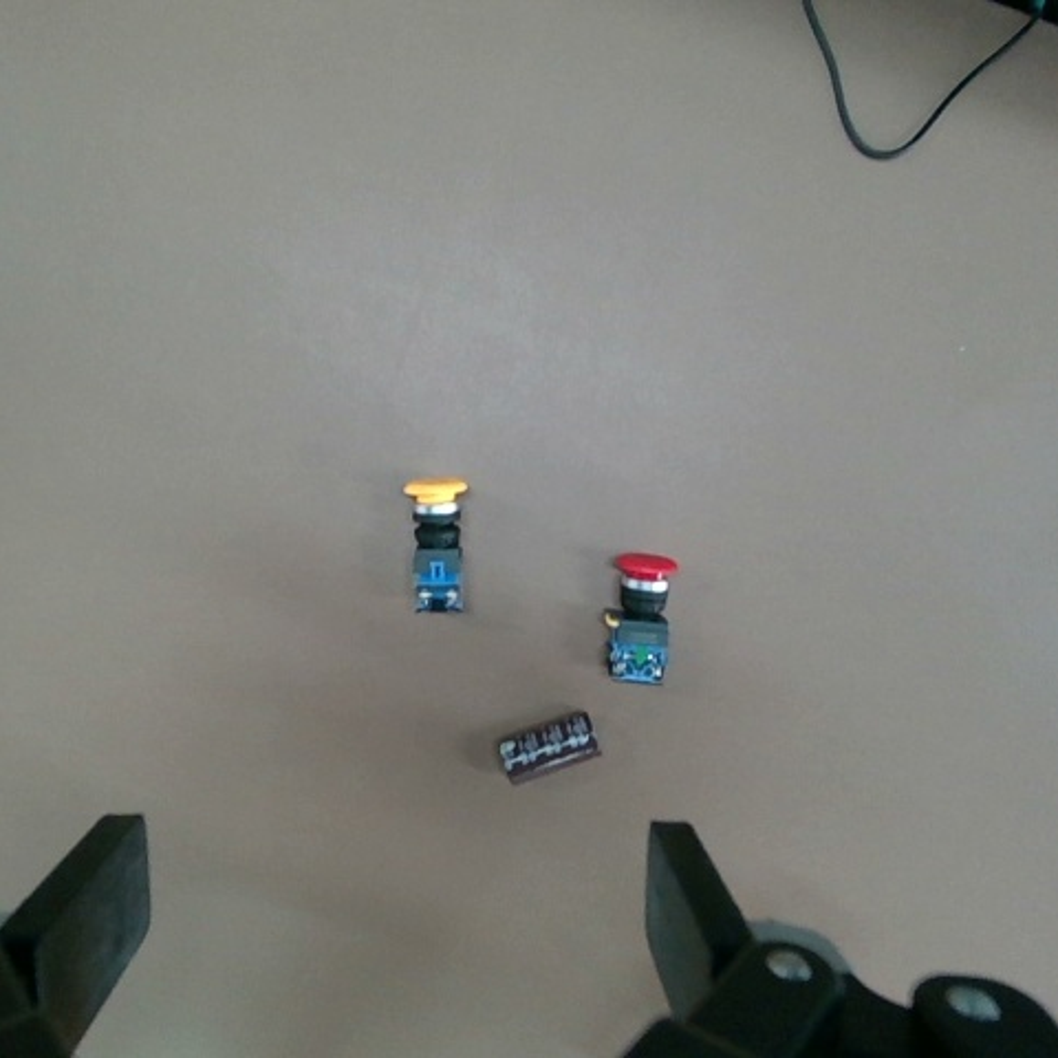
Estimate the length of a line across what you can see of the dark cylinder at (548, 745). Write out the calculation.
Actual size ≈ 6.2 cm
Edges: (501, 762), (593, 730)
Size in pixels = √((593 − 501)² + (762 − 730)²) = 97 px
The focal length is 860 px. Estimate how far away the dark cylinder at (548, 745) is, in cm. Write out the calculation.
Distance from the camera = focal length × actual size / size in pixels = 860 × 6.2 / 97 = 55.0 cm
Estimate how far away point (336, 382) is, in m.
0.55
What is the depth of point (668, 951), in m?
0.13
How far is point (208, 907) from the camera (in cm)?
58.3
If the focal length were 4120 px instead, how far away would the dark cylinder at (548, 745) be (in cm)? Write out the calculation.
Distance from the camera = focal length × actual size / size in pixels = 4120 × 6.2 / 97 = 263.3 cm
